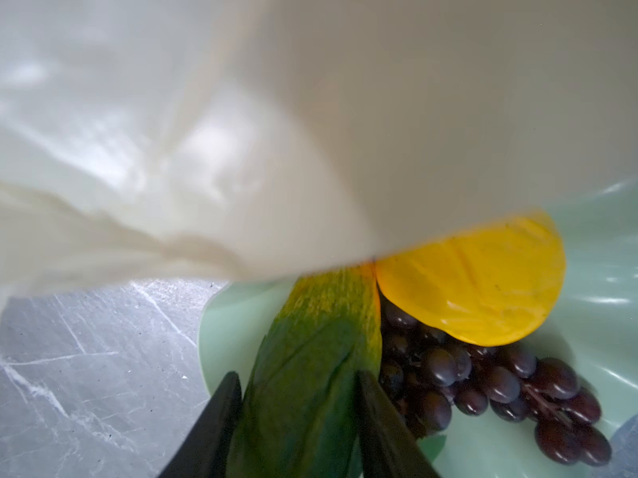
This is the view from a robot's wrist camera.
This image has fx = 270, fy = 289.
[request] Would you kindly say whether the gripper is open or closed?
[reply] Partly open, around an item
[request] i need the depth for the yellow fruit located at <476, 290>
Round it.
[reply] I'd say 11 centimeters.
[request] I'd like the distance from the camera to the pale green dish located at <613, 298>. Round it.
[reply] 15 centimeters or so.
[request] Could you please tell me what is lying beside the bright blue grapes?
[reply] The grapes are dark reddish-purple rather than bright blue, and a smooth yellow item lies beside them.
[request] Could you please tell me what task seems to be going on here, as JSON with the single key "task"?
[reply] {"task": "picking up or placing a green-yellow item at a pale green dish that holds dark grapes and a yellow item"}
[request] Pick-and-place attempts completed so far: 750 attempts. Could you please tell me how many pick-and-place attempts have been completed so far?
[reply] So far, 750 attempts have been completed.
